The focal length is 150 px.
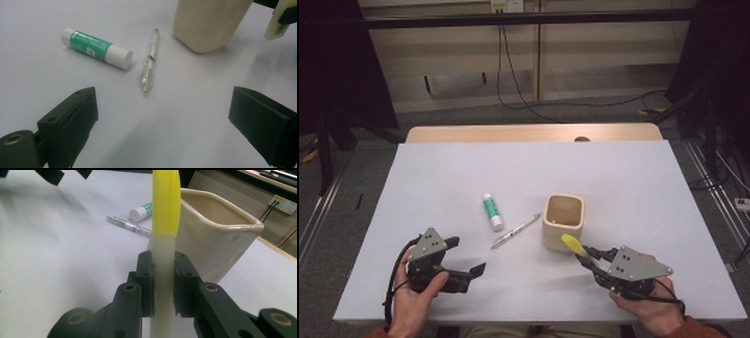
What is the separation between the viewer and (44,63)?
19.0 centimetres

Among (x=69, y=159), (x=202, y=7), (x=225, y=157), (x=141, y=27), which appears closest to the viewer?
(x=69, y=159)

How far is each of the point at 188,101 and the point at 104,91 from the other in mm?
98

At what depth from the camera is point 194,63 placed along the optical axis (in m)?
0.229

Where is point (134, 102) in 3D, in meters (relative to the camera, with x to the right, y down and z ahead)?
(-0.015, 0.020, 0.168)

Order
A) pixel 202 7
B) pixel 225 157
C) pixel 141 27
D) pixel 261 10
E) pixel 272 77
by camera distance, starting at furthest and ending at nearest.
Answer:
pixel 261 10 > pixel 141 27 > pixel 272 77 > pixel 202 7 > pixel 225 157

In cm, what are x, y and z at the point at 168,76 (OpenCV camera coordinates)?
(2.6, -1.0, 20.2)

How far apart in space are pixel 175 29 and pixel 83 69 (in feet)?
0.519

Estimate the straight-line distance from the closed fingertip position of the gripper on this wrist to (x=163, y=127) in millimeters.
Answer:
54

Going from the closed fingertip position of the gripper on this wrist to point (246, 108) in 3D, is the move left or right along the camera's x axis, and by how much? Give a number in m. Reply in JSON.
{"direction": "right", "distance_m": 0.042}

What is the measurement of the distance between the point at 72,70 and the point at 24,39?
101 mm

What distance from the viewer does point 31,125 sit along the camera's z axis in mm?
138

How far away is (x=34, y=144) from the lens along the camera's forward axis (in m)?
0.054

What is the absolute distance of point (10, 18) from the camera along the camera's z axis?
247 millimetres

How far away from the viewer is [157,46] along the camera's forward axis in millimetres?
241

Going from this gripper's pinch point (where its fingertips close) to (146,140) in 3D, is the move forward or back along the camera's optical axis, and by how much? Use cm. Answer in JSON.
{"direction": "forward", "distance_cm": 2.9}

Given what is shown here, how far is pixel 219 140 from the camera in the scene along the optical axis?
0.151 meters

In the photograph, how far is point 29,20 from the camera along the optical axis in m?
0.250

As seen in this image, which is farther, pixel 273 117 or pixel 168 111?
pixel 168 111

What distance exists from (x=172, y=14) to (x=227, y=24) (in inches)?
6.12

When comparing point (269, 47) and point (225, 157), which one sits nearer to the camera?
point (225, 157)

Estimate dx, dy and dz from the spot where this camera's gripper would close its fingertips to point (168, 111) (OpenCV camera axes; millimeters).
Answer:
(12, 22, 53)

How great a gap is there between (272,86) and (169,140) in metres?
0.181

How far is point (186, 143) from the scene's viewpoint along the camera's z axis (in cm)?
14.5

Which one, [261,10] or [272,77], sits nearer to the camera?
[272,77]

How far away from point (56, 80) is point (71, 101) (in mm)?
123

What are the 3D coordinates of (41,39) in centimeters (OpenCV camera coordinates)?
(-15.7, -6.5, 22.0)
